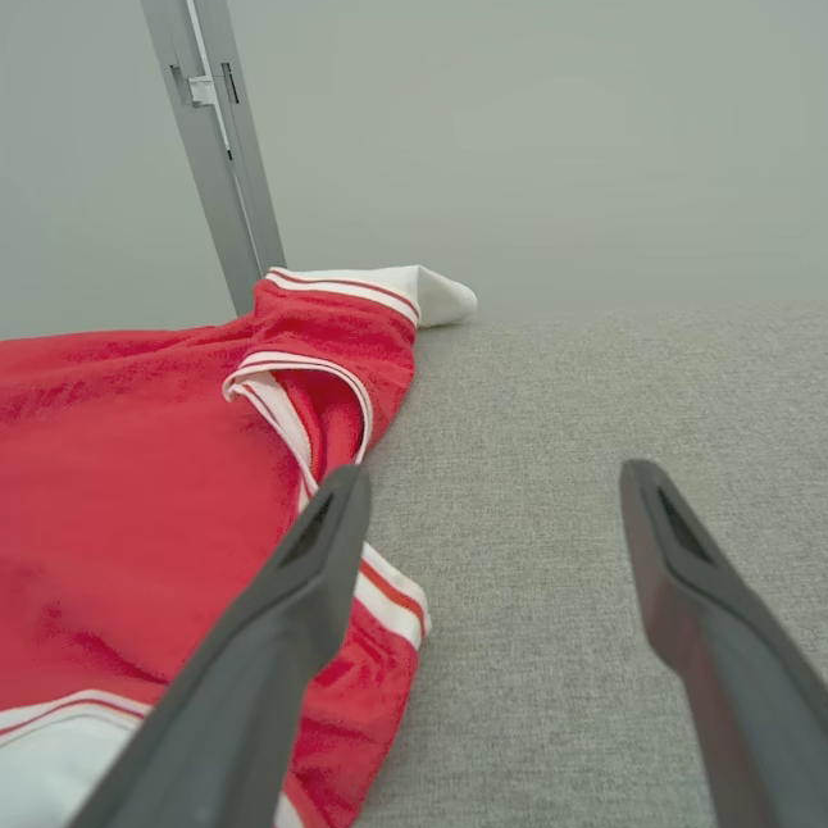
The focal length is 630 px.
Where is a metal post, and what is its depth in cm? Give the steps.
Pixel: (209, 126)
Endpoints: (183, 143), (253, 123)
Size in pixels = √((253 - 183)² + (143 - 123)²) = 73 px
True size ≈ 7.6 cm
Depth = focal length × true size / size in pixels = 630 × 7.6 / 73 = 65.6 cm
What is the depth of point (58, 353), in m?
0.361
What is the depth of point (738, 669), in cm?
7.0
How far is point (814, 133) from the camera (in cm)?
62.3
